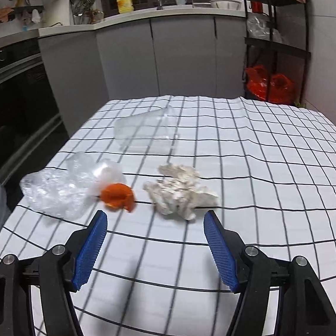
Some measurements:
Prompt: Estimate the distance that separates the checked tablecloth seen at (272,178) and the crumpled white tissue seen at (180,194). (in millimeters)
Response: It comes to 149mm.

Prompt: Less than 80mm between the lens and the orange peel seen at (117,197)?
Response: No.

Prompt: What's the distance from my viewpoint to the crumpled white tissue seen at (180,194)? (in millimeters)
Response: 171mm from the camera.

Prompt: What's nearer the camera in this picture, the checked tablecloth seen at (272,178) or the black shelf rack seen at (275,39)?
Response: The checked tablecloth, it seems.

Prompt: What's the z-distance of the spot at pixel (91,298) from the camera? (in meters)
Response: I'd say 0.126m.

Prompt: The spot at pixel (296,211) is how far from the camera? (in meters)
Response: Around 0.180m.

